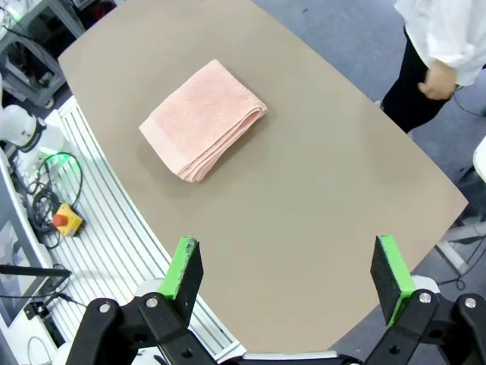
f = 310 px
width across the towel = 0.245 m
